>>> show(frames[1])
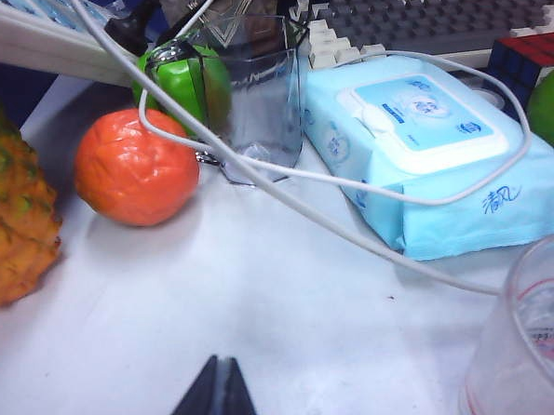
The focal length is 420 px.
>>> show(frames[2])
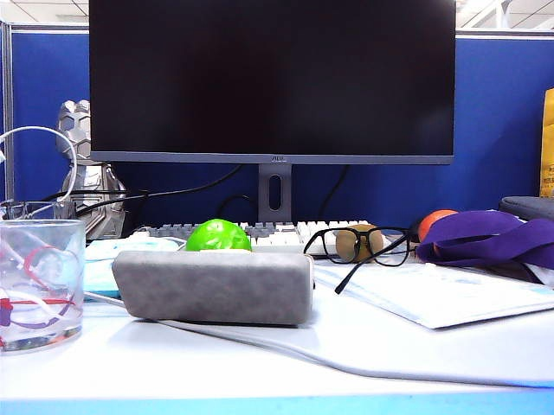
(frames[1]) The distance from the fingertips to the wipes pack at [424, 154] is 21.0 cm.
